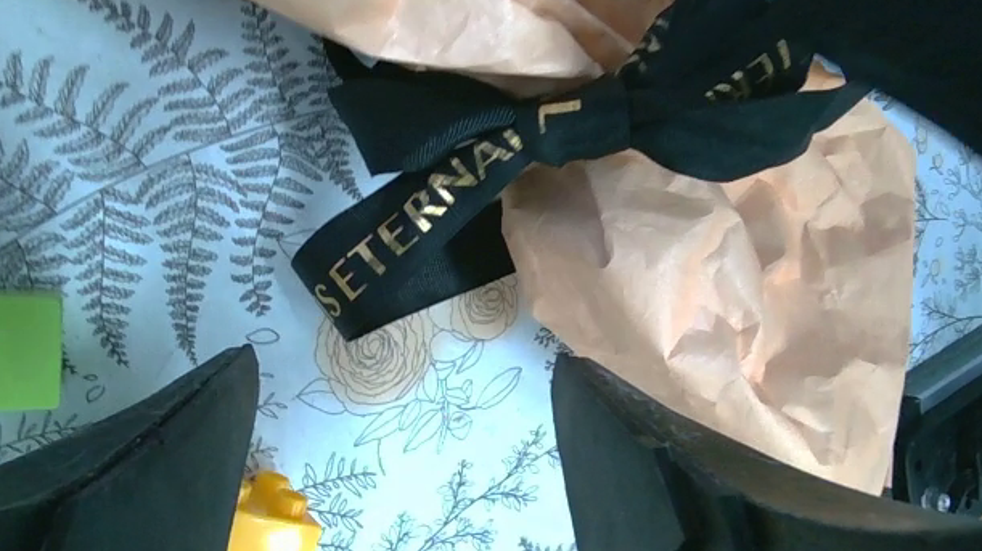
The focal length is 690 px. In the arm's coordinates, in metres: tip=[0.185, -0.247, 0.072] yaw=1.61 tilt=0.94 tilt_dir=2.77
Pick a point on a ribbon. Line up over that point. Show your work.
Ribbon: pixel (703, 102)
Spot straight below the gripper: (308, 341)
Gap right in the image ≈ 0.059 m
Gap up in the image ≈ 0.059 m
Image right, in the arm's axes = (cos(yaw), sin(yaw)) = (cos(1.61), sin(1.61)) = (-0.039, 0.999)
Image up, in the arm's axes = (-sin(yaw), cos(yaw)) = (-0.999, -0.039)
Move = gap right × image right + gap up × image up = 0.059 × (-0.039, 0.999) + 0.059 × (-0.999, -0.039) = (-0.061, 0.057) m
Target = tip + move = (0.185, -0.247) + (-0.061, 0.057) = (0.124, -0.190) m
Distance to move = √((-0.061)² + 0.057²) = 0.083 m
Lined up already (within 0.02 m)? 0.083 ≥ 0.02, so no
